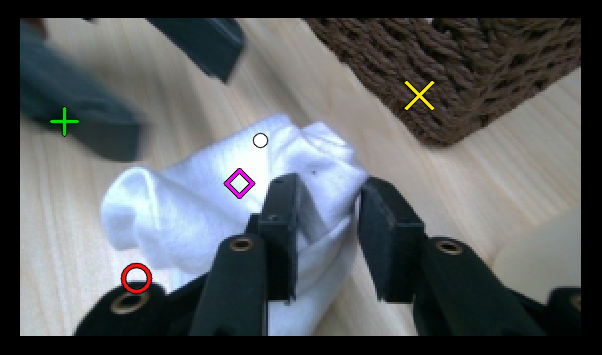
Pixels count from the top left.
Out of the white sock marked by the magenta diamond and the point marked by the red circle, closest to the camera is the white sock marked by the magenta diamond.
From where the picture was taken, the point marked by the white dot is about 10 centimeters away.
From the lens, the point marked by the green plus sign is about 7 centimeters away.
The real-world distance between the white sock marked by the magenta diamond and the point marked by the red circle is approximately 7 centimeters.
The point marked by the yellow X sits 14 centimeters from the camera.
